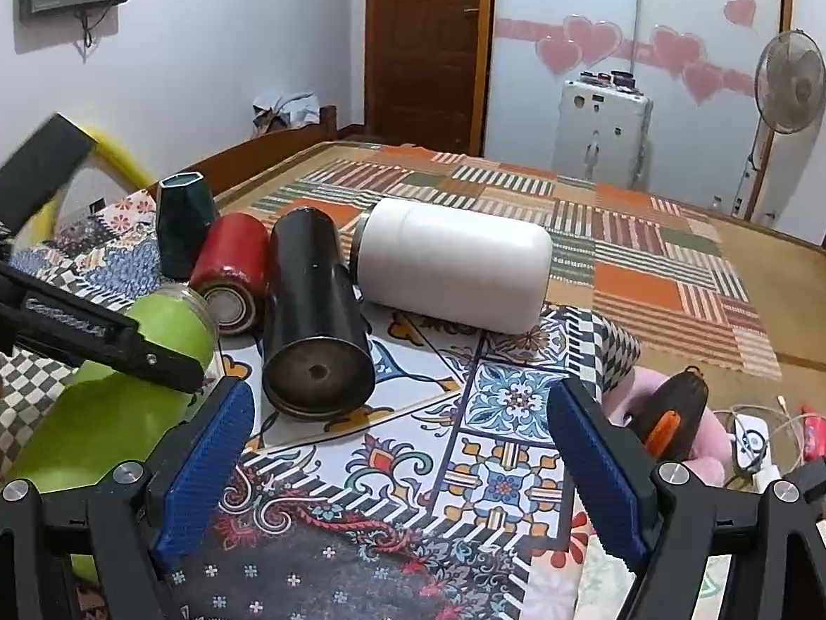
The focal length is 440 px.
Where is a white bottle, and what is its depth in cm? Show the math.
Pixel: (439, 261)
Endpoints: (352, 245), (546, 284)
Size in the image = sqrt((546 - 352)^2 + (284 - 245)^2) = 198 px
Actual size ≈ 13.9 cm
Depth = focal length * actual size / size in the image = 440 * 13.9 / 198 = 30.9 cm
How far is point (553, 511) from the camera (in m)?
0.19
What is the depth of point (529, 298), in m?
0.28
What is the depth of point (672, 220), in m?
1.03
